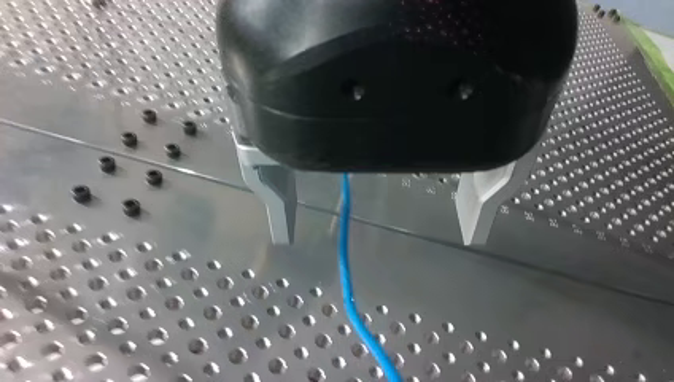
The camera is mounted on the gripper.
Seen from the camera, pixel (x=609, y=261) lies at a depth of 360 mm.
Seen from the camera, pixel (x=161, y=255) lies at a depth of 272 mm.
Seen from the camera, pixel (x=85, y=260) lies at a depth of 258 mm.
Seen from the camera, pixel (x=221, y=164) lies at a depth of 339 mm.
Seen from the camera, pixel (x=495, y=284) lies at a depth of 316 mm.
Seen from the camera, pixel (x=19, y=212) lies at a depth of 271 mm.
